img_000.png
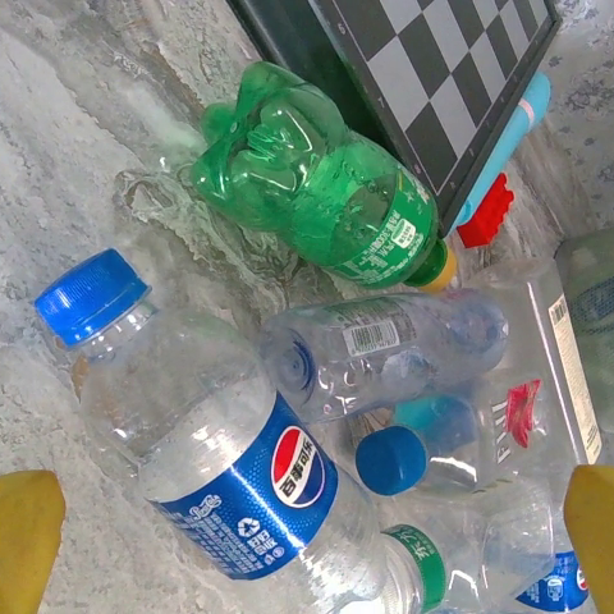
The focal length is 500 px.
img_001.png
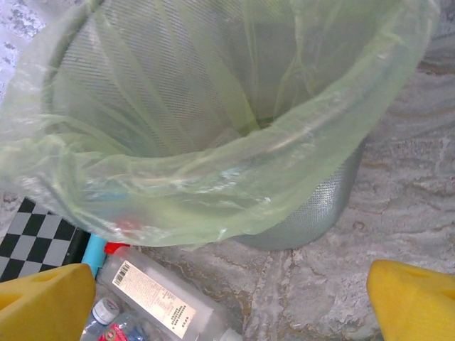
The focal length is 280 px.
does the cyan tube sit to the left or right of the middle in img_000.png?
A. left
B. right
B. right
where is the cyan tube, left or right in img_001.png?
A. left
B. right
A. left
